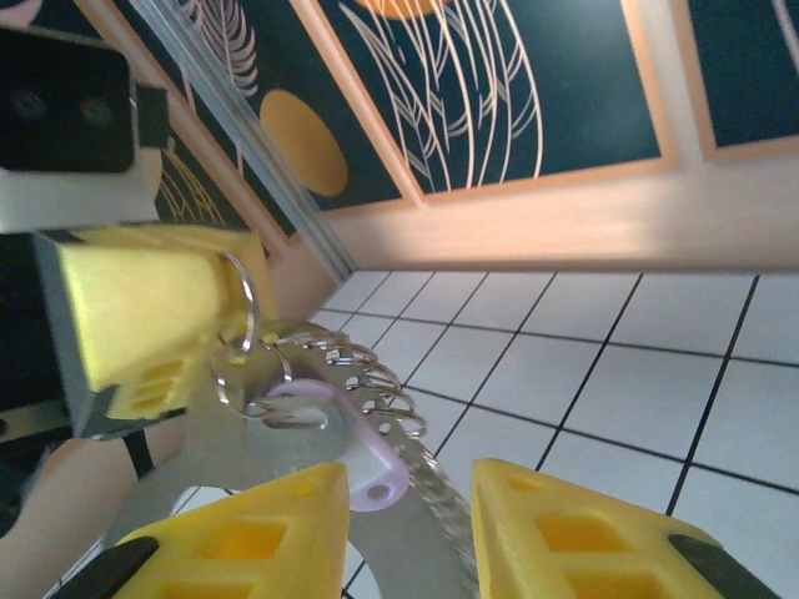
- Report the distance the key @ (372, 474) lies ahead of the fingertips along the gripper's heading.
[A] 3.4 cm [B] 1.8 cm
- B
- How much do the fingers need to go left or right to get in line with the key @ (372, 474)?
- 0.8 cm to the left.
